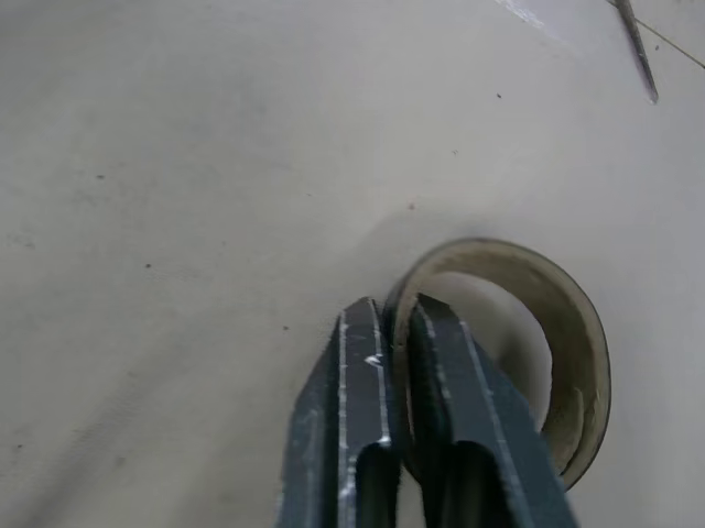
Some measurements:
Between the point at column 256, row 106 and the point at column 155, row 448, the nearer to the camera turns out to be the point at column 155, row 448.
The distance from the small black tape roll at column 552, row 341 to the point at column 89, row 92 is 12.1 cm.
The distance from the point at column 400, row 352 to the point at column 66, row 344 is 6.6 cm.
Measured from the camera, the small black tape roll at column 552, row 341 is 9.8 cm away.
From the lens, the point at column 303, row 107 is about 11.0 cm away.
The point at column 155, row 448 and the point at column 303, row 107 are 8.5 cm apart.
The range from the camera to the point at column 66, row 344 is 8.6 cm.
The range from the camera to the point at column 400, row 352 is 8.4 cm.
